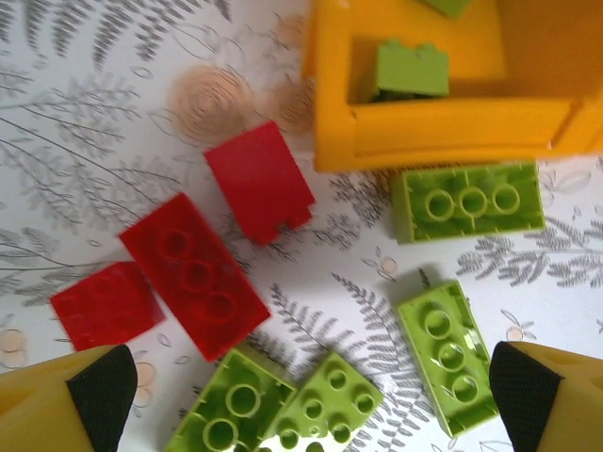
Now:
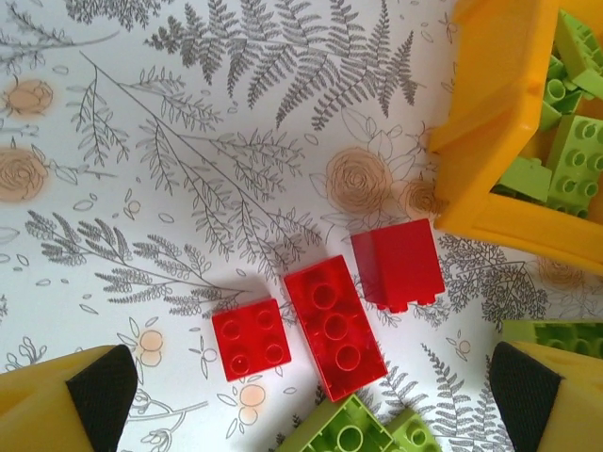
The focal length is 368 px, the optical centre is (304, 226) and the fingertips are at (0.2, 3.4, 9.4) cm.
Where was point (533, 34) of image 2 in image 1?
out of view
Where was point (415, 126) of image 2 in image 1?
[266, 22]
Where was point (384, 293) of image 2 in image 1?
[240, 221]
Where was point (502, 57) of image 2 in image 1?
out of view
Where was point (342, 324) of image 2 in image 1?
[204, 272]
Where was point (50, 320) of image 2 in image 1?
out of view
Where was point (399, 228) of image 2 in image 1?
[236, 141]
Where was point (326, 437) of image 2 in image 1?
[214, 403]
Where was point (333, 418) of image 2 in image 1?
[214, 381]
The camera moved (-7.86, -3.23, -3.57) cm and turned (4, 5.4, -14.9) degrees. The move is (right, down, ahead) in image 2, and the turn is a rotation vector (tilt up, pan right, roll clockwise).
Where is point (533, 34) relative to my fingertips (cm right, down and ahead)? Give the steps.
Match in image 1: out of view, so can't triangulate
Depth by eye ≈ 15.4 cm
Right of the camera ≈ 9.7 cm
Down from the camera ≈ -8.2 cm
From the fingertips = (right, down, depth) - fingertips = (9.7, -8.2, 15.4) - (0.2, 3.4, 9.4) = (9.5, -11.6, 6.0) cm
Between the fingers? no
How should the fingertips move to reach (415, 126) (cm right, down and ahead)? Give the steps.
Match in image 1: (266, 22)
Lens distortion: small
Without the rotation = (266, 22) rotated by (-4, -5.4, 14.9) degrees = (282, 46)
Disparity in x = 282 - 415 = -133 px
Pixels from centre = 282 - 304 = -22 px
Depth = (focal length × move right - pixels from centre × move ahead) / disparity = (368 × (-7.86) - (-22) × (-3.57)) / (-133) = (-2892.48 - 78.54) / (-133) = -2971.02 / (-133) = 22.3 cm
Right of the camera = (x - centre x) × depth / focal length = (415 - 304) × 22.3 / 368 = 6.7 cm
Down from the camera = (y - centre y) × depth / focal length = (126 - 226) × 22.3 / 368 = -6.1 cm
From the fingertips = (right, down, depth) - fingertips = (6.7, -6.1, 22.3) - (0.2, 3.4, 9.4) = (6.5, -9.5, 12.9) cm
Between the fingers? no
